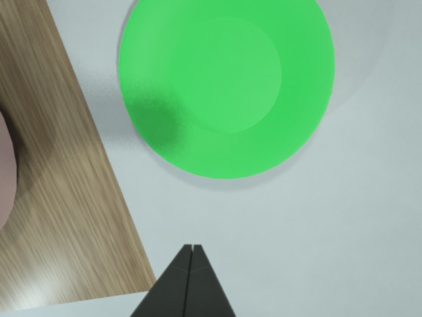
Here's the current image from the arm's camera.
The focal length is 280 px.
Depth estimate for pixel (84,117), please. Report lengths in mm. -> ~244 mm.
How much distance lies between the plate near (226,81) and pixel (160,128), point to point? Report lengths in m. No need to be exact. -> ~0.06 m.
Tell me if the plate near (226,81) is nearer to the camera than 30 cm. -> Yes.
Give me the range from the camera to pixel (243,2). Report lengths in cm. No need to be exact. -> ~20 cm.
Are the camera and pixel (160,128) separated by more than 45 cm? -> No.
